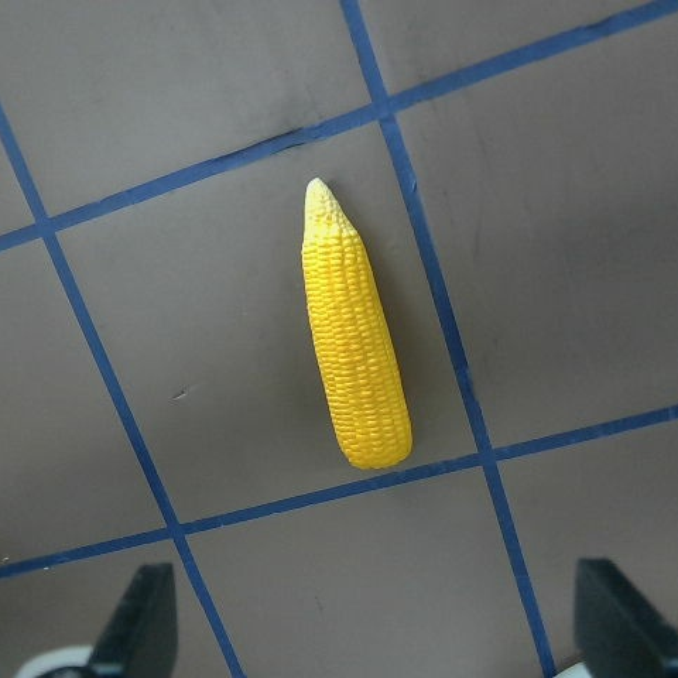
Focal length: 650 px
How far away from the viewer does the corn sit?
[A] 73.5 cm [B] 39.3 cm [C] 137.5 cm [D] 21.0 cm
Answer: [B]
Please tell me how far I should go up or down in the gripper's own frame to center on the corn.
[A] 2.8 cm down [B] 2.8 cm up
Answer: [B]
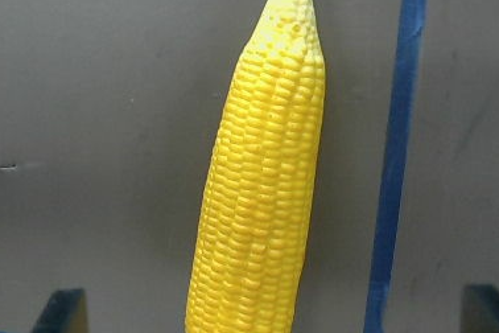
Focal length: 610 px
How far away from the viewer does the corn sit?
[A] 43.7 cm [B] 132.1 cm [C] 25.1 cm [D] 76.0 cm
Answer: [C]
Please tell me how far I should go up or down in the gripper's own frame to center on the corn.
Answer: 0.7 cm up.
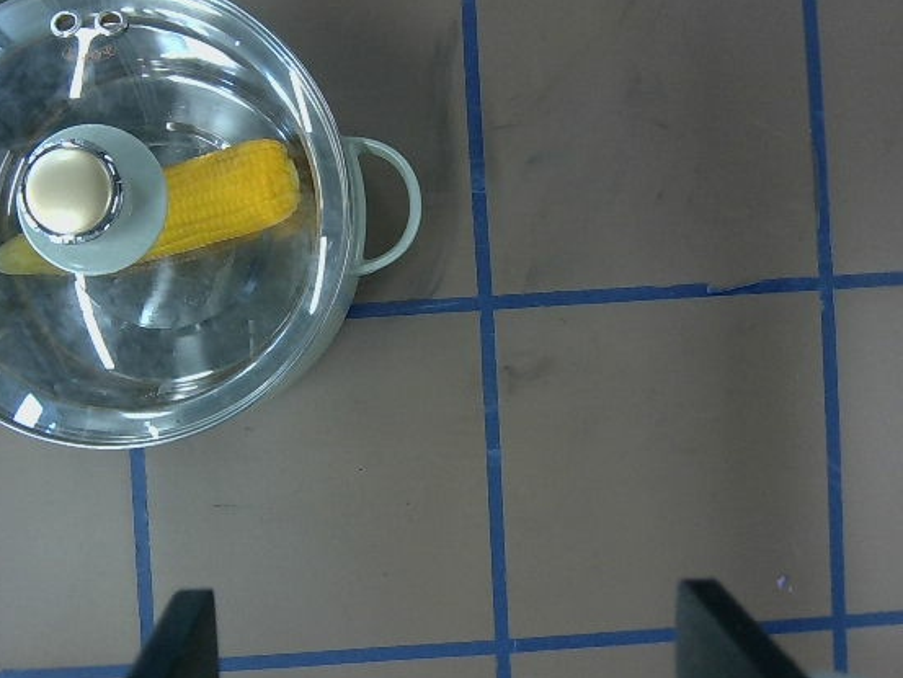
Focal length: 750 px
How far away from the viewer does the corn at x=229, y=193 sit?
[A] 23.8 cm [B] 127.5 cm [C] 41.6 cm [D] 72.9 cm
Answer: [C]
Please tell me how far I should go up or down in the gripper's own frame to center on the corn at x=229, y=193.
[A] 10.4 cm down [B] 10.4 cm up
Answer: [B]
